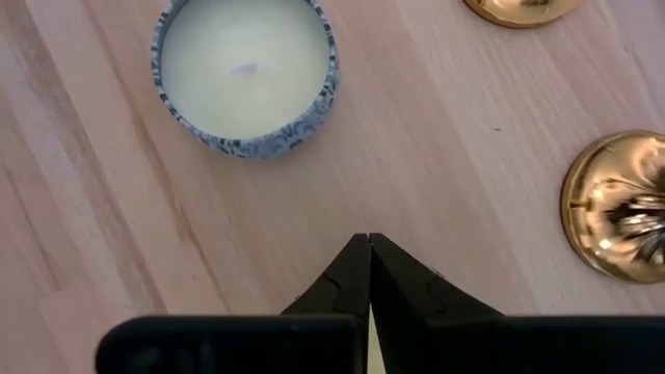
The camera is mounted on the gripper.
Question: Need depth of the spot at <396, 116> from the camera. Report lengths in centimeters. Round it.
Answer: approximately 15cm

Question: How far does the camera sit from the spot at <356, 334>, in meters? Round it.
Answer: approximately 0.03m

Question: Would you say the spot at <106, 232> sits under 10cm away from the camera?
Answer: no

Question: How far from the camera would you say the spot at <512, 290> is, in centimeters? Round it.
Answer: approximately 15cm

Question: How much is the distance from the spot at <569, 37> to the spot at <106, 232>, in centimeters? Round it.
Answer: approximately 35cm

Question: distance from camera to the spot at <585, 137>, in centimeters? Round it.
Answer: approximately 15cm

